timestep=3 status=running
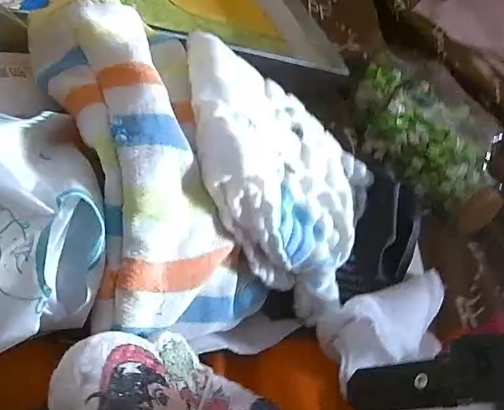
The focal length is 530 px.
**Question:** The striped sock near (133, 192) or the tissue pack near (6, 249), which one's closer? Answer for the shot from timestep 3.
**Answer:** the tissue pack

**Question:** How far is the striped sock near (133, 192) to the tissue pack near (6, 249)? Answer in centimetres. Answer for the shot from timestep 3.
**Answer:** 4.3 cm or so.

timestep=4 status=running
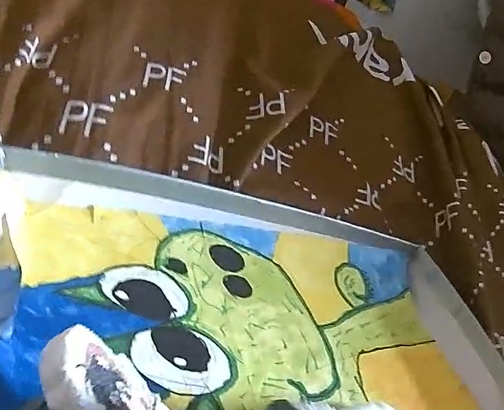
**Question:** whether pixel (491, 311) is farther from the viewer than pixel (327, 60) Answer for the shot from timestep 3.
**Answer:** No.

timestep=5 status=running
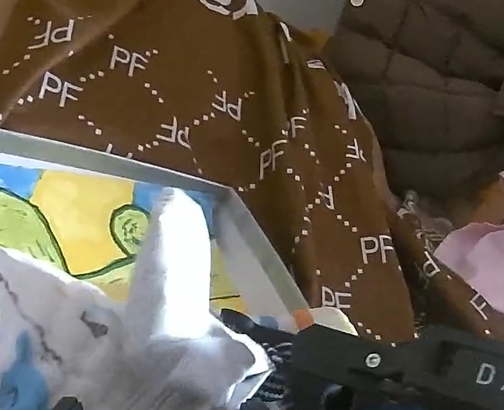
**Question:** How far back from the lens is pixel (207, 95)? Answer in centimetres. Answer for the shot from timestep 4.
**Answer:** 41.4 cm or so.

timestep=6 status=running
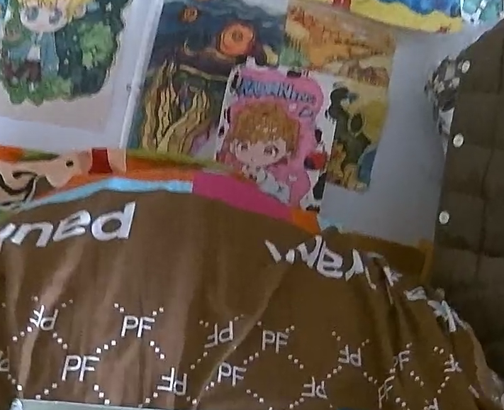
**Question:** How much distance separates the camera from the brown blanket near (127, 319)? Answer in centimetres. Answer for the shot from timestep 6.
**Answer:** I'd estimate 53.0 cm.

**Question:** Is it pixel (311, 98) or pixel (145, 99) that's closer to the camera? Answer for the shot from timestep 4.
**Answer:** Pixel (145, 99) is in front.

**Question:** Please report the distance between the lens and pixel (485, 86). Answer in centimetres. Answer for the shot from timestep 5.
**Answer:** It's about 66.4 cm away.

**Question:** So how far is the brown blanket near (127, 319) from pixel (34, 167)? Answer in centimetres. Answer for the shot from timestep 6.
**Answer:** Straight line: 49.6 cm.

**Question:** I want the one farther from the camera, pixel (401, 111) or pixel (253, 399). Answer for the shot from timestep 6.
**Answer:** That would be pixel (401, 111).

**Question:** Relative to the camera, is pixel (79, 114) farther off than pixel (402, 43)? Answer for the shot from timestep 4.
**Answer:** No.

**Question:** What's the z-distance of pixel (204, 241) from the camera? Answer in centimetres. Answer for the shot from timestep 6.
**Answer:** I'd say 66.2 cm.

